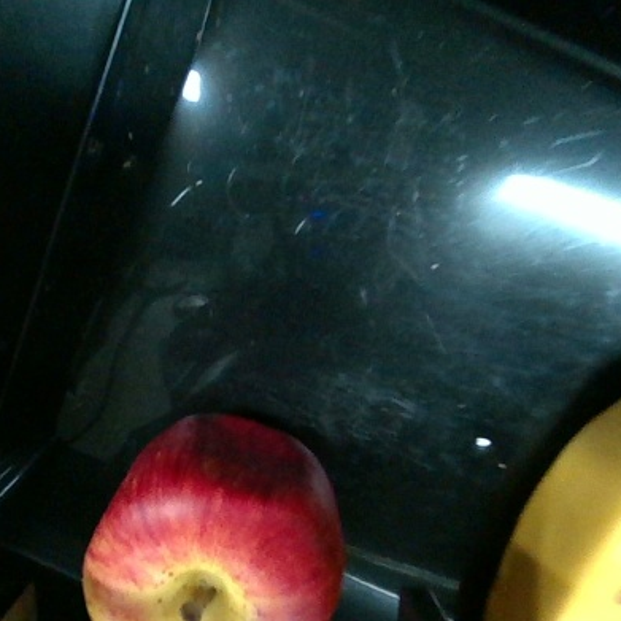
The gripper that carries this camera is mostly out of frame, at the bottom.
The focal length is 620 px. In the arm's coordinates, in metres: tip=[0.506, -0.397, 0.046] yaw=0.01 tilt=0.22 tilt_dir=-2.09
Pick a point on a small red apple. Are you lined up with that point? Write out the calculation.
Small red apple: at (216, 553)
Spot straight below the gripper: (217, 619)
Gap right in the image ~ 0.003 m
Gap up in the image ~ 0.029 m
Image right, in the arm's axes = (cos(yaw), sin(yaw)) = (cos(0.01), sin(0.01)) = (1.000, 0.010)
Image up, in the arm's axes = (-sin(yaw), cos(yaw)) = (-0.010, 1.000)
Move = gap right * image right + gap up * image up = 0.003 * (1.000, 0.010) + 0.029 * (-0.010, 1.000) = (0.003, 0.029) m
Goal = tip + move = (0.506, -0.397) + (0.003, 0.029) = (0.509, -0.368) m
Length of the move = sqrt(0.003**2 + 0.029**2) = 0.029 m
Lined up (within 0.02 m)? 0.029 >= 0.02, so no
